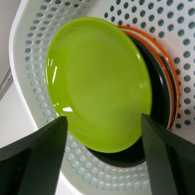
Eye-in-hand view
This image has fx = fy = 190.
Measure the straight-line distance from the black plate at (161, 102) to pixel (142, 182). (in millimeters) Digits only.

84

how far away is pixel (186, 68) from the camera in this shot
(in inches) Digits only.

7.6

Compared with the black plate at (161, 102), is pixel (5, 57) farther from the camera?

Yes.

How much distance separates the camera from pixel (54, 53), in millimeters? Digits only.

222

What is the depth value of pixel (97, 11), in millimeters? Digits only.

245

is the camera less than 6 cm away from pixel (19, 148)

No.

